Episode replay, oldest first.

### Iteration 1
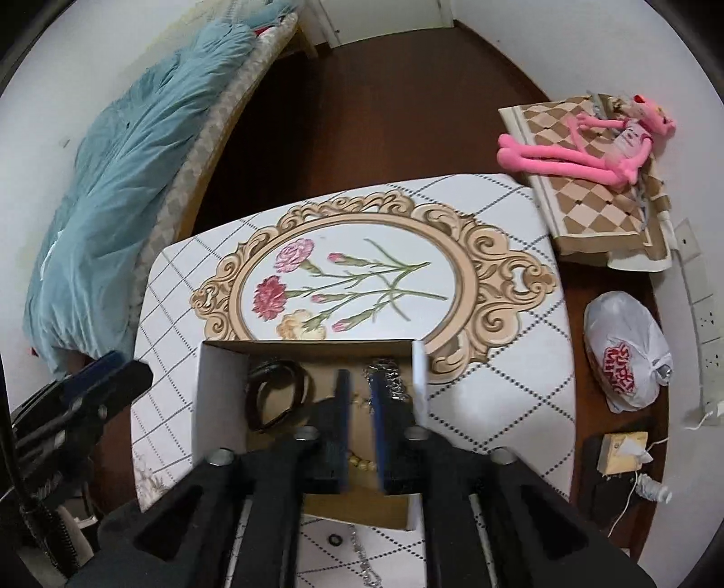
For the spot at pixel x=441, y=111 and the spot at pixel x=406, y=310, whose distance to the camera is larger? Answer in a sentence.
The spot at pixel x=441, y=111 is deeper.
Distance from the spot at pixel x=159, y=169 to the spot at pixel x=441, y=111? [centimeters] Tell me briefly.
99.4 cm
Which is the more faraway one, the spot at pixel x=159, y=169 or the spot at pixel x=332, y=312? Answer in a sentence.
The spot at pixel x=159, y=169 is more distant.
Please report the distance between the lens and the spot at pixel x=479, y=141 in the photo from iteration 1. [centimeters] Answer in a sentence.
The depth is 78.1 cm.

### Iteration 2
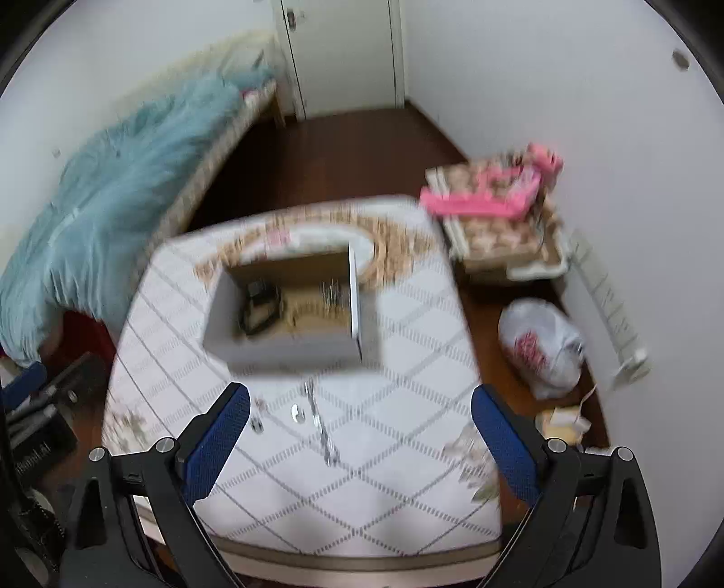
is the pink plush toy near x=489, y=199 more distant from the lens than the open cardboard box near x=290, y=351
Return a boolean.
true
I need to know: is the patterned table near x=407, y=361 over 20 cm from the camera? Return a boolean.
true
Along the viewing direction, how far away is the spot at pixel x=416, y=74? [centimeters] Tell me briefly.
Close to 146.7 cm.
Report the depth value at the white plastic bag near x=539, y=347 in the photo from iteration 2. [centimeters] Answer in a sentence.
It's 55.7 cm away.
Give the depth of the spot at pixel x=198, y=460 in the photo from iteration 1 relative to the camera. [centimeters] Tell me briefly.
17.6 cm from the camera.
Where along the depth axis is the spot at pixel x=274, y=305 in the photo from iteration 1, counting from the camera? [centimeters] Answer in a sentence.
It's 27.6 cm away.
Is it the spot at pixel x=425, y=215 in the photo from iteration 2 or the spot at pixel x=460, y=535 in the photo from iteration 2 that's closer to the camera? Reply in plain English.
Should be the spot at pixel x=460, y=535 in the photo from iteration 2.
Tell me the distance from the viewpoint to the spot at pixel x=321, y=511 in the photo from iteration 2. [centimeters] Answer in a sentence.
Its depth is about 23.0 cm.
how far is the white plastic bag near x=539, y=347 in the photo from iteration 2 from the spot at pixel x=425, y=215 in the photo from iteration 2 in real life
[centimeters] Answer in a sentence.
It's about 41.6 cm.
